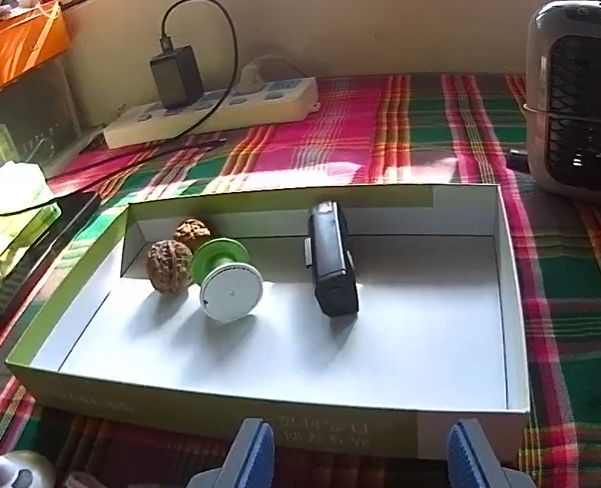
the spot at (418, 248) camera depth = 26.3cm
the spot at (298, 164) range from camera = 38.2cm
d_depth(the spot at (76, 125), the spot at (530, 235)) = 38.3cm
